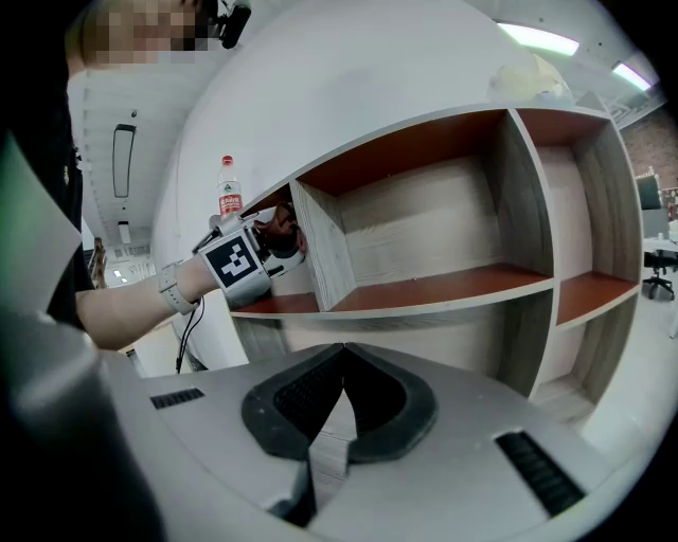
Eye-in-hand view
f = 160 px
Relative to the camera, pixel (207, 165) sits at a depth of 0.579 m.
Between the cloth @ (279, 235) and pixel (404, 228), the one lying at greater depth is pixel (404, 228).
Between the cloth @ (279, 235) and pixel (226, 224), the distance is 0.074 m.
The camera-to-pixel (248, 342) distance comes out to 0.395 m.
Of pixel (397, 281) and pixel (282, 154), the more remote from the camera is pixel (282, 154).
